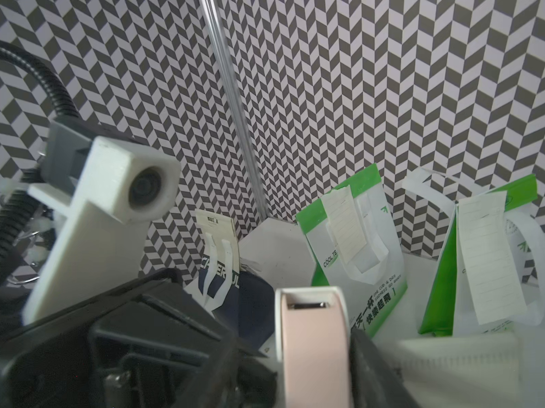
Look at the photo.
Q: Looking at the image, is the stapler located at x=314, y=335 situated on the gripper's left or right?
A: I'm going with right.
